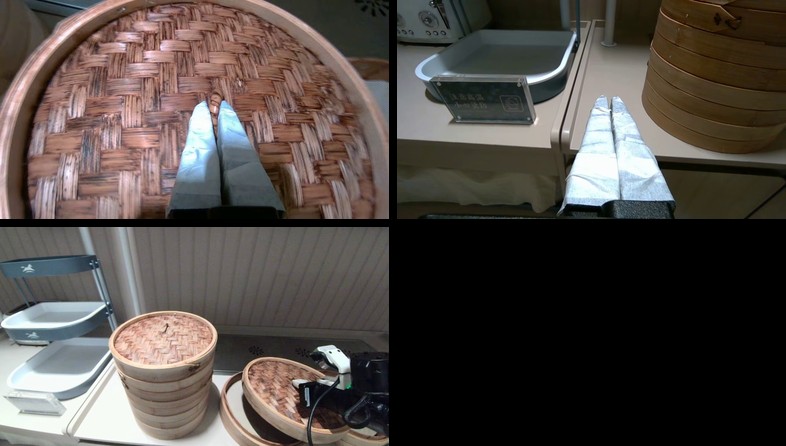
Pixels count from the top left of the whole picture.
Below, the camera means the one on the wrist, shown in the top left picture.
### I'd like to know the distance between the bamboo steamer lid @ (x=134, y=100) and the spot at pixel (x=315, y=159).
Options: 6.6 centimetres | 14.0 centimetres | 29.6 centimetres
14.0 centimetres

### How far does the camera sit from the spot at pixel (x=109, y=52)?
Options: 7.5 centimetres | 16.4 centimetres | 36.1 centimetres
16.4 centimetres

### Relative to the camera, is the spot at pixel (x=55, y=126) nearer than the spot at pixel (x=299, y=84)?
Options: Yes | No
Yes

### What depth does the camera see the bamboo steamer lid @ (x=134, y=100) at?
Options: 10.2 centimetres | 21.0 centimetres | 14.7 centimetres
14.7 centimetres

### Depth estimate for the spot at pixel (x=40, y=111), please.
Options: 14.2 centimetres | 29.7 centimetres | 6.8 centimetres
14.2 centimetres

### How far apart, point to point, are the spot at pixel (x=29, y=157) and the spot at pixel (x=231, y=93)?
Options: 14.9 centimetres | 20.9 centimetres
14.9 centimetres

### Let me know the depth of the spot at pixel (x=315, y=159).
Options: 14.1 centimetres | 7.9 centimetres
14.1 centimetres

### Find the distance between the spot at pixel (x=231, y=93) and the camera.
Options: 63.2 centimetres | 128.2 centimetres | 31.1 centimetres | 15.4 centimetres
15.4 centimetres

